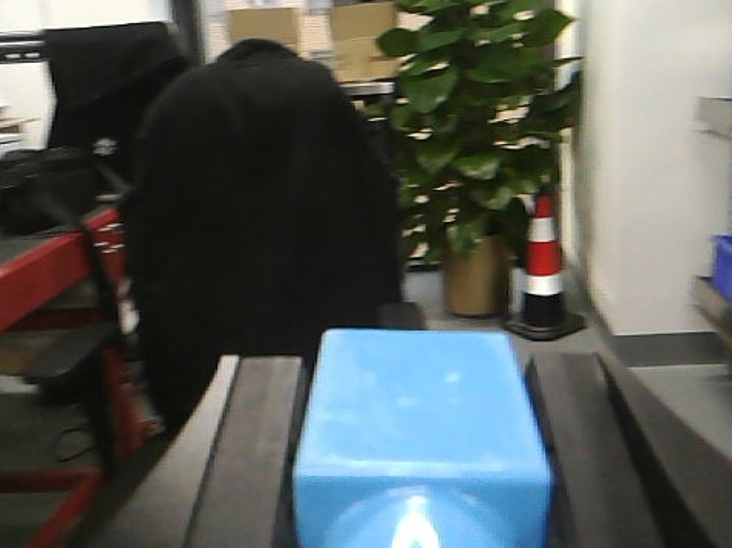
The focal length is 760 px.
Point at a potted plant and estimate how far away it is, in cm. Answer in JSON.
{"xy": [481, 94], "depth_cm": 275.1}
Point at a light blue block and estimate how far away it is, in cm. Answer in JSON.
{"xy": [420, 420], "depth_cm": 9.2}
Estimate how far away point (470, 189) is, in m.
2.741
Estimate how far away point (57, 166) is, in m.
1.694
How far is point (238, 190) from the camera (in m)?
1.472
